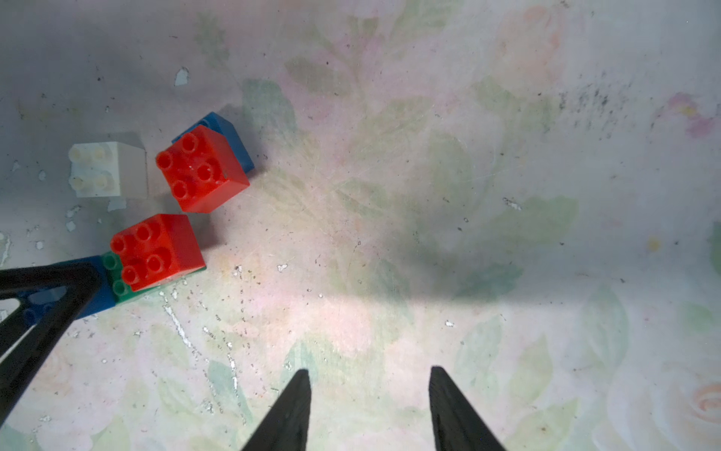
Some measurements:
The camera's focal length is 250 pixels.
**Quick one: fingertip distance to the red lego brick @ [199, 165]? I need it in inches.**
4.8 inches

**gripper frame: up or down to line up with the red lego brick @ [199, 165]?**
up

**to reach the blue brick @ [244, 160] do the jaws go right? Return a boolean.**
false

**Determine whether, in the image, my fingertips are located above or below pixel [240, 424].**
above

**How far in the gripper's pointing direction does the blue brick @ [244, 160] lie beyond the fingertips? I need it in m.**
0.101 metres

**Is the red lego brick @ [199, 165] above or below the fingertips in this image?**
above

